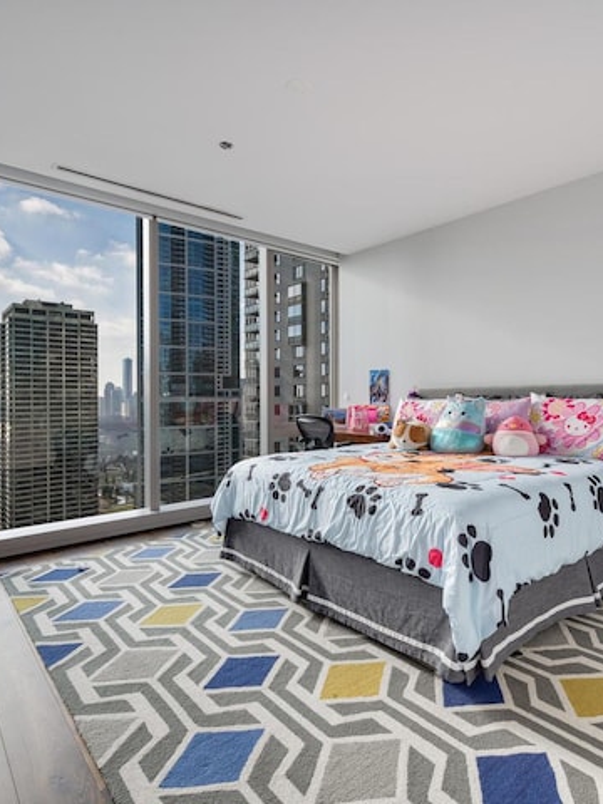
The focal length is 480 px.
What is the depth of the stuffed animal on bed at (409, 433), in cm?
354.5
